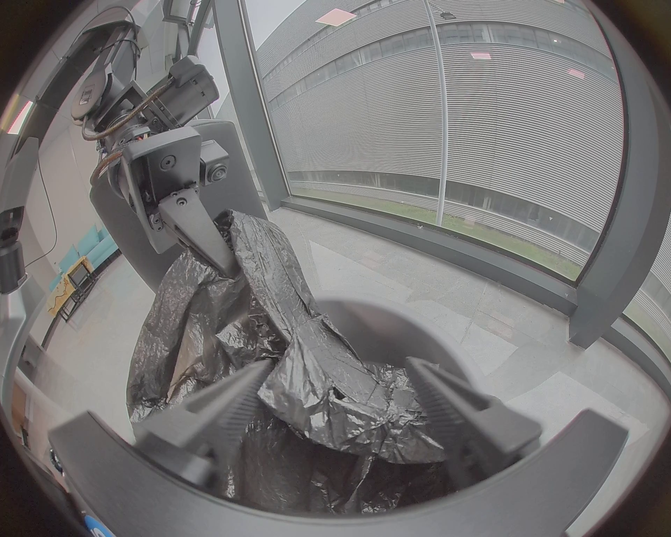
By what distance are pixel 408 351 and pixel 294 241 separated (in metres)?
0.681

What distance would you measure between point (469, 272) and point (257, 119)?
1204 millimetres

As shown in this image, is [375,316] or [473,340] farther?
[473,340]

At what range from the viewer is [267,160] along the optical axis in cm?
93.3

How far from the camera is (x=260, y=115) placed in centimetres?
76.9

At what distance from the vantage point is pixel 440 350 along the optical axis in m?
0.104

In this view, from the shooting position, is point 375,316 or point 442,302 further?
point 442,302

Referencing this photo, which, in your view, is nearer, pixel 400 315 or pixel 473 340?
pixel 400 315

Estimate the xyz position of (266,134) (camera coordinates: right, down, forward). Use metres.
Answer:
(-0.392, -0.762, 0.847)

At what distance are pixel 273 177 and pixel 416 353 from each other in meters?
1.164

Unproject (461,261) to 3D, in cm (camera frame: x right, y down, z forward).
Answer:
(35.7, -2.1, 45.3)

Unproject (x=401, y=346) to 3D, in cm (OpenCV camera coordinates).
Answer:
(5.3, 6.2, 13.4)

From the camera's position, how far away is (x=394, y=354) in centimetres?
14.3

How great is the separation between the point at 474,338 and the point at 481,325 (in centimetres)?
3.9

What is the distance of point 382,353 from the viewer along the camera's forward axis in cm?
15.2

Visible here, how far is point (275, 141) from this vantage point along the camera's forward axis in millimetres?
880

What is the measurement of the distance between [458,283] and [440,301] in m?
0.085

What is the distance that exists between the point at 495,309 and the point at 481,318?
4.8 cm

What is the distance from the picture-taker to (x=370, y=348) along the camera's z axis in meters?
0.157

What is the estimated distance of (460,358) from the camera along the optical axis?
9.2 centimetres

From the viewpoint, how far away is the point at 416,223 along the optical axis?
1.914ft
